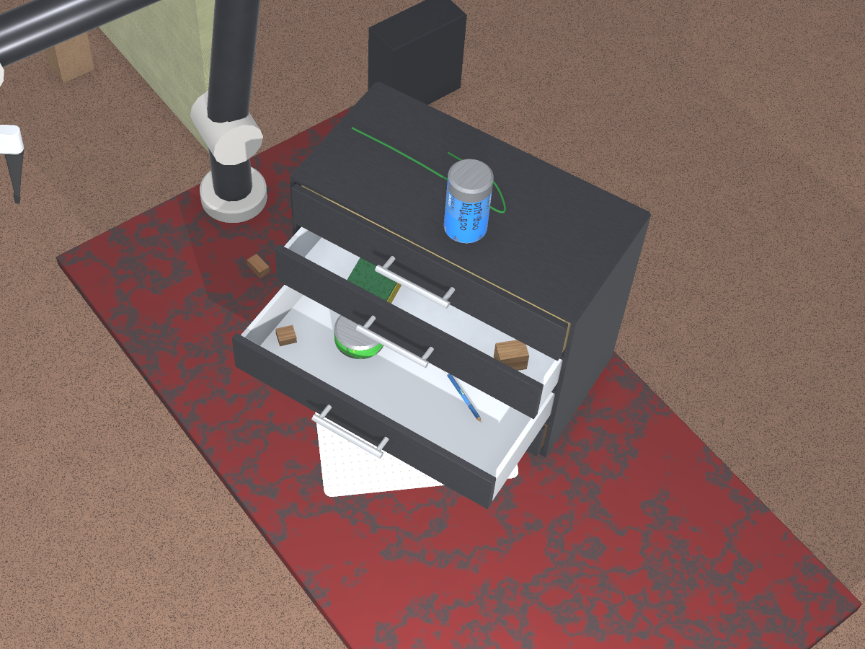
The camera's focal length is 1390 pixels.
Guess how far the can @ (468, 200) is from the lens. 2.00 m
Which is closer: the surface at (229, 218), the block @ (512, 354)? the block @ (512, 354)
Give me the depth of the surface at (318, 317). 2.34 m
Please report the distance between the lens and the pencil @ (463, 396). 2.26 m
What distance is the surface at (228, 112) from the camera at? 2.39 m
